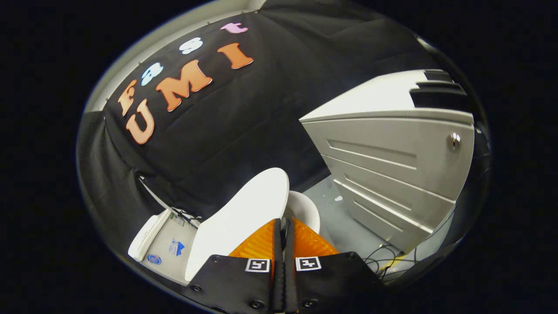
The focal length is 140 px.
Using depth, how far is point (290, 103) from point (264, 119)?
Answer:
207 mm
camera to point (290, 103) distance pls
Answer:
818 mm
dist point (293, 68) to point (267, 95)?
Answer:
290 mm
